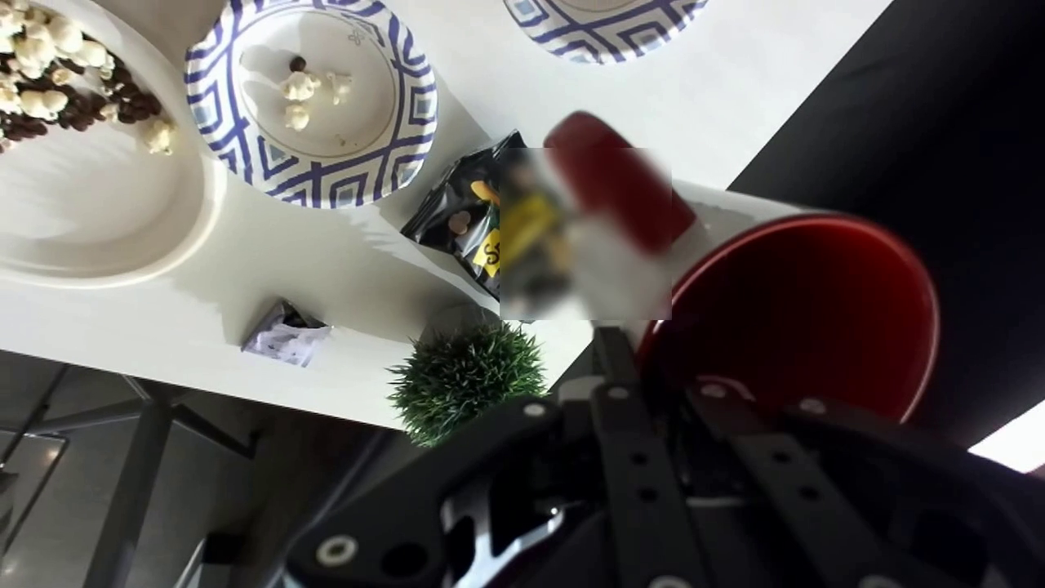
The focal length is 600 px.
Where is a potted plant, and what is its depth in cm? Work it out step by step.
Position in the image: (469, 368)
Edge pixels: (391, 400), (528, 335)
Size in pixels = √((528 − 391)² + (400 − 335)²) = 152 px
Real size ≈ 12.7 cm
Distance from the camera = focal length × real size / size in pixels = 600 × 12.7 / 152 = 50.1 cm
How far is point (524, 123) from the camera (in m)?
0.452
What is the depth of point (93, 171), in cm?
41.3
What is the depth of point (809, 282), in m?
0.191
